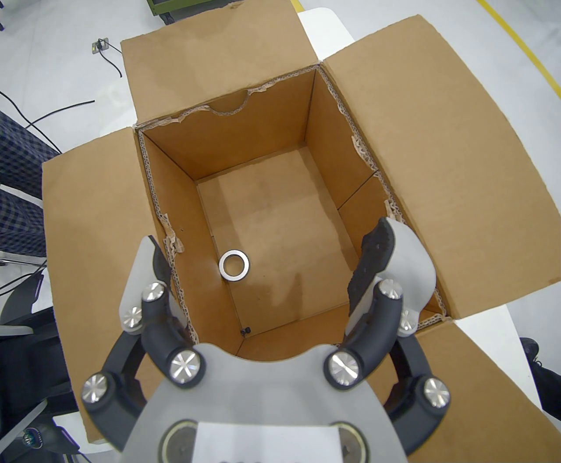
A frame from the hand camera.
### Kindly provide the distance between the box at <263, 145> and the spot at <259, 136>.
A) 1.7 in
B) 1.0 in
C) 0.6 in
B)

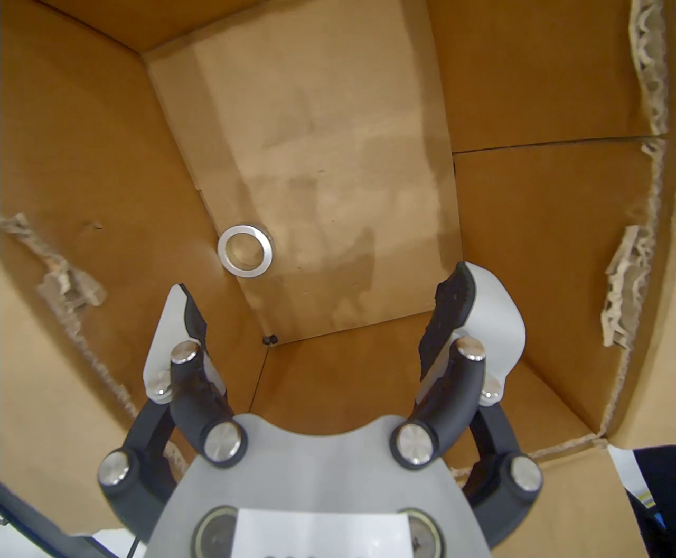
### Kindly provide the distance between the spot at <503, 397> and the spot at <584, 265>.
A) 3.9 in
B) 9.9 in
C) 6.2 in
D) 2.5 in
A)

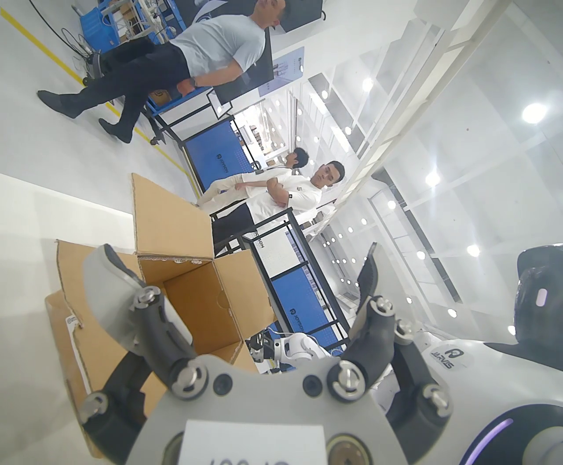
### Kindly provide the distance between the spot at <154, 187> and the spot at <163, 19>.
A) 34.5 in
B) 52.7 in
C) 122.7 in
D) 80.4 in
C)

